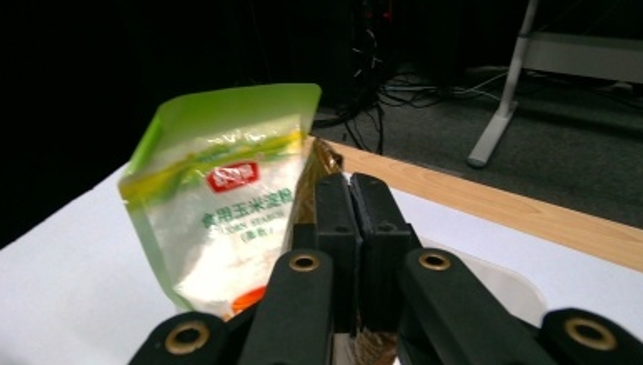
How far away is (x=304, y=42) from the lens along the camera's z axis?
1.603m

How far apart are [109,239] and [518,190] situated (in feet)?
4.290

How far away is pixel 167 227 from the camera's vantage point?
242mm

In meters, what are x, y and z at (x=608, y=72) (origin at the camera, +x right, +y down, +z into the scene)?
(1.066, -0.408, 1.342)

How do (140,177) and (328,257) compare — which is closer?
(328,257)

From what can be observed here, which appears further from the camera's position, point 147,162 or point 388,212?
point 147,162

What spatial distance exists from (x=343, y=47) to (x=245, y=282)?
1.468 m

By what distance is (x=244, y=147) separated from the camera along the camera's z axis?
0.885 ft

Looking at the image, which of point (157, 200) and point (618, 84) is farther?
point (618, 84)

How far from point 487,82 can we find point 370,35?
24.90 inches

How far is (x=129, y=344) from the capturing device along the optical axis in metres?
0.320

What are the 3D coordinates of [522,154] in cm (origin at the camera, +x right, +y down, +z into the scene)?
(80.2, -11.4, 144.8)

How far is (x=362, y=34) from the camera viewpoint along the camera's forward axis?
5.471 ft

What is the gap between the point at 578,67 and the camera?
54.18 inches

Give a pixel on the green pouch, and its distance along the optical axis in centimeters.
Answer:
(224, 220), 26.8 centimeters

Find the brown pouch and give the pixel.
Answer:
[322,157]

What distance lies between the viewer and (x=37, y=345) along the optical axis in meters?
0.326

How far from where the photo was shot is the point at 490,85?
182.2cm

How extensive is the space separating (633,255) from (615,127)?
151.3 centimetres
